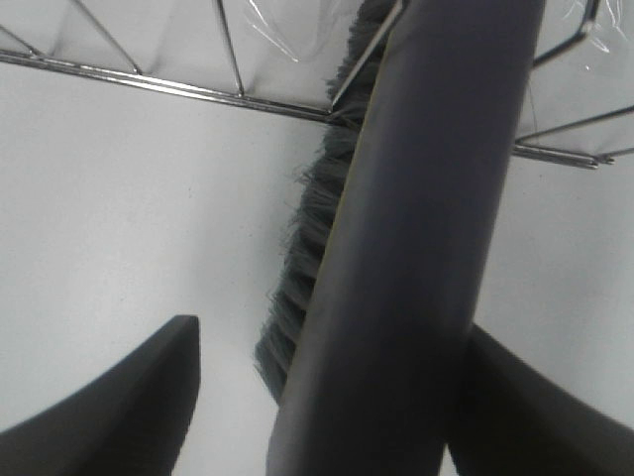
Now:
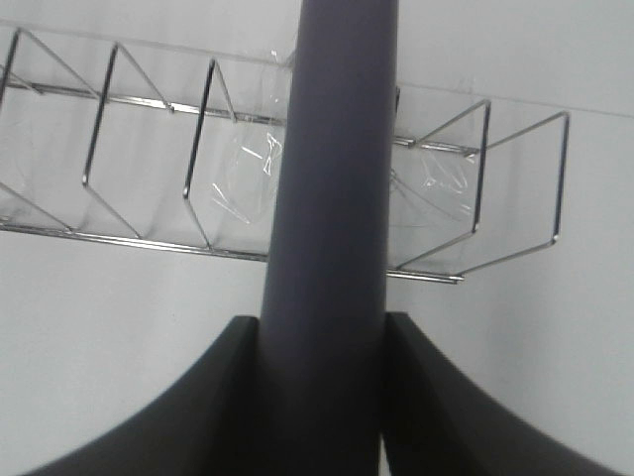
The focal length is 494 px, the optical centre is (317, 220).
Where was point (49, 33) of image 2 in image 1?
out of view
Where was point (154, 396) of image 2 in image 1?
[166, 293]
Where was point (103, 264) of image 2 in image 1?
[89, 109]
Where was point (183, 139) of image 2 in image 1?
out of view
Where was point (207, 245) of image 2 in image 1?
[239, 91]
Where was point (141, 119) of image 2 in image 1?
out of view
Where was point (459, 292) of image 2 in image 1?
[597, 182]
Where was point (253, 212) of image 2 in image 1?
[306, 45]
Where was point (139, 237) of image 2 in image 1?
[139, 72]
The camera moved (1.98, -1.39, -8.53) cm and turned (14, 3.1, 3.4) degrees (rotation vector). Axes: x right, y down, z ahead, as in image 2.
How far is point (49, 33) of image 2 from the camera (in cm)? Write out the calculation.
In image 1: out of view, so can't triangulate
Depth by eye ≈ 28.4 cm
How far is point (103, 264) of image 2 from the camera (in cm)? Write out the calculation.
In image 1: (89, 109)
Lens distortion: small
Corrected for the turn = (89, 109) rotated by (-14, -3.1, -3.4) degrees = (58, 245)
Shift in x = 58 - 103 = -45 px
Pixels from centre = 58 - 317 = -259 px
Depth = (focal length · move right - pixels from centre · move ahead) / shift = (494 · 1.98 - (-259) · (-8.53)) / (-45) = (978.12 - 2209.27) / (-45) = -1231.15 / (-45) = 27.4 cm
